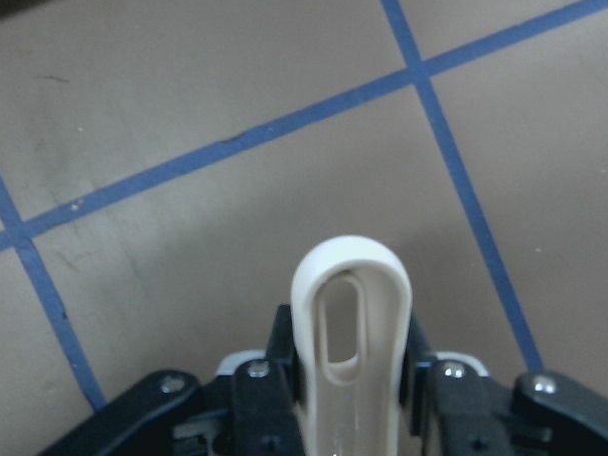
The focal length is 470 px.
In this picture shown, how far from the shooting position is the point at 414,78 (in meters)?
0.258

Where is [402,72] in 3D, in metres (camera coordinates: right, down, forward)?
(0.055, -0.086, 0.258)

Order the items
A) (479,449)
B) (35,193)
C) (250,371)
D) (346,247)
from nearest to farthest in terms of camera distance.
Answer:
1. (479,449)
2. (250,371)
3. (346,247)
4. (35,193)

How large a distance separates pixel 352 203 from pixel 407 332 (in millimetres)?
129

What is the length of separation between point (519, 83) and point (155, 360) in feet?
0.831

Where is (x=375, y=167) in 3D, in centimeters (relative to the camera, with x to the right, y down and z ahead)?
(4.0, -3.3, 25.7)

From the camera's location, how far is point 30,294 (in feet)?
0.816

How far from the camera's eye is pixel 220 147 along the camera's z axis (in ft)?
0.829

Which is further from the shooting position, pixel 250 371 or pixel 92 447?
pixel 250 371

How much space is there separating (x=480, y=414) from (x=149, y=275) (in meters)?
0.199

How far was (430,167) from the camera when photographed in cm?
25.8

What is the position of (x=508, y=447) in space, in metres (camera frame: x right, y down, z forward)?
(0.036, 0.038, 0.080)

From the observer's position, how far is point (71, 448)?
0.280ft

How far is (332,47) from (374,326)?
0.565ft

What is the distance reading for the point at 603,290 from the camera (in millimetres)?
262

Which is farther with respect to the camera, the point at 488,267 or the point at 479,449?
the point at 488,267

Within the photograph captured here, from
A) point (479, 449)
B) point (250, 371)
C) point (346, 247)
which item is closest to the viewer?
point (479, 449)

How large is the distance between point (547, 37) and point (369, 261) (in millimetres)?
214

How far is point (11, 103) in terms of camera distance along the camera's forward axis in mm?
249

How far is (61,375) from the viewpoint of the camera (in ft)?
0.817

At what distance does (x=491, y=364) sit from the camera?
0.849 feet

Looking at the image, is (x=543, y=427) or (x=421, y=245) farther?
(x=421, y=245)

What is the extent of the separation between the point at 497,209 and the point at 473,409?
0.190m
